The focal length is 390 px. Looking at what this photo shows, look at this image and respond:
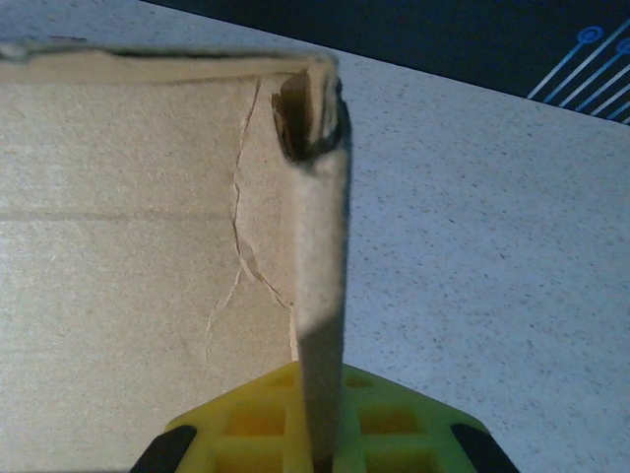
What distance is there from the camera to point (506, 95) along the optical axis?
415 mm

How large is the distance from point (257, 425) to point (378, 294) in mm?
275

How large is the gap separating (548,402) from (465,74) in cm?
32.9

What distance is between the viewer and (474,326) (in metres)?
0.341

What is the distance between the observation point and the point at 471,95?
16.14 inches

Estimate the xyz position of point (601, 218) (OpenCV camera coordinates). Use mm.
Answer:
(289, -22, 386)

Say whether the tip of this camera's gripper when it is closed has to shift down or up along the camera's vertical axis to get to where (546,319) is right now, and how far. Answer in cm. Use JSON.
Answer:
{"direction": "down", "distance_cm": 3.8}

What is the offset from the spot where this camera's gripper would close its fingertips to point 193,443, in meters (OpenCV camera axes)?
(-0.020, -0.003, -0.034)

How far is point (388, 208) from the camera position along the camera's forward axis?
0.363 meters

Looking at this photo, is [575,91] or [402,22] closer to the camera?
[402,22]

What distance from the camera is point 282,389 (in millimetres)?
76

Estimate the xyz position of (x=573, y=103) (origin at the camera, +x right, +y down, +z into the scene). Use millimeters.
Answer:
(278, -148, 413)

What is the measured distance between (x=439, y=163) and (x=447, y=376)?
0.660 ft

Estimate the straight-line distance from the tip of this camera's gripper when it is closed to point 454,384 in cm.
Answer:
27.3

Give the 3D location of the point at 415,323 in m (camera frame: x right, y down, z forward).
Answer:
(0.087, 0.073, 0.336)

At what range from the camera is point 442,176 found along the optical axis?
37.9 cm

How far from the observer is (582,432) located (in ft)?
1.067

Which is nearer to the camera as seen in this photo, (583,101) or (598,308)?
(598,308)

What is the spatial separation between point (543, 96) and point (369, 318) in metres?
0.309

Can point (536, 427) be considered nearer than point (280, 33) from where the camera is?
Yes

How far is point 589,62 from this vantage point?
36.3cm

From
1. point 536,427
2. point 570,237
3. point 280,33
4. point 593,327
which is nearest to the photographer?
point 536,427

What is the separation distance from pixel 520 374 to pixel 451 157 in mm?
212

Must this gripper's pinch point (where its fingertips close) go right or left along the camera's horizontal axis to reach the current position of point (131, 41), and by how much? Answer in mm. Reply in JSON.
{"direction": "left", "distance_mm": 187}

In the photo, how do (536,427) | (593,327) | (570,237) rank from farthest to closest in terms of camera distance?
(570,237), (593,327), (536,427)

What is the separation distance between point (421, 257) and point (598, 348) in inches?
7.10

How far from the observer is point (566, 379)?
33.6 cm
